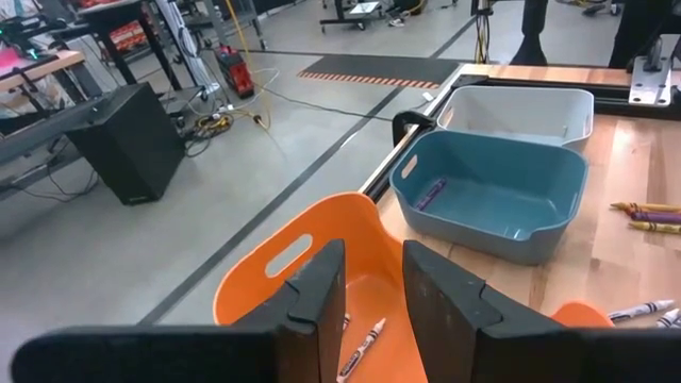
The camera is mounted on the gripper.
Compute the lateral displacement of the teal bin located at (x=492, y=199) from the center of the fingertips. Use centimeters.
19.4 cm to the right
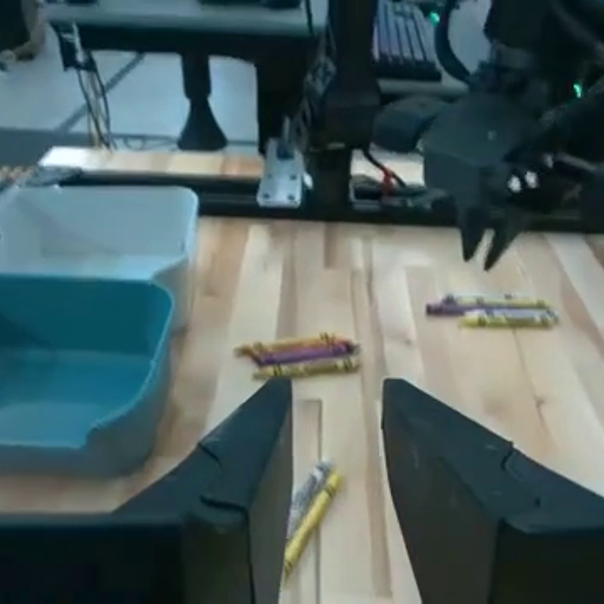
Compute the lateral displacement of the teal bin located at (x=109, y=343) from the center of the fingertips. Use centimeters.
16.5 cm to the left
